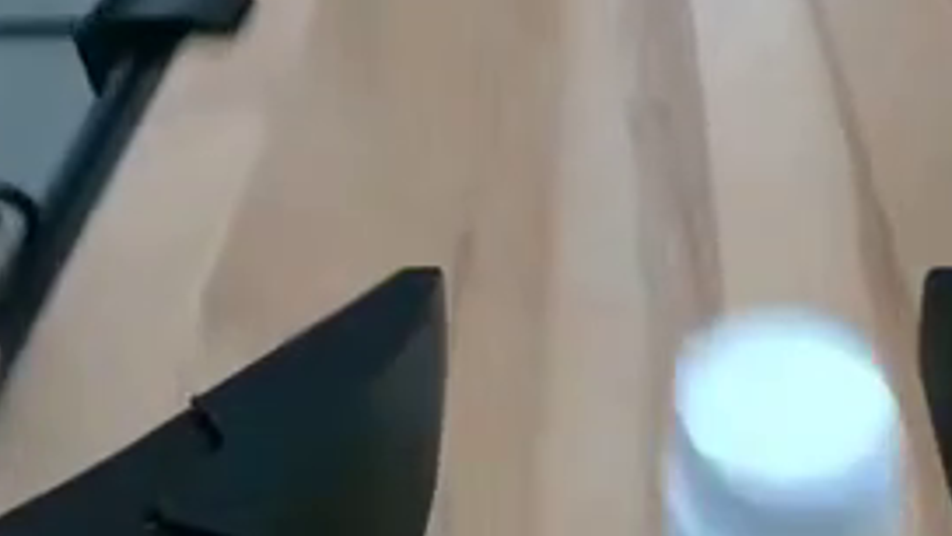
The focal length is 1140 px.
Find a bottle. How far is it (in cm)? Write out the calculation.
Position in the image: (785, 467)
Edge pixels: (666, 514), (897, 514)
Apparent size = 897 − 666 = 231 px
Real size ≈ 3.8 cm
Depth = focal length × real size ÷ apparent size = 1140 × 3.8 ÷ 231 = 18.8 cm
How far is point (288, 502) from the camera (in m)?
0.07
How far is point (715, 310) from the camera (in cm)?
29.6
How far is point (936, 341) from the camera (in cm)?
10.2
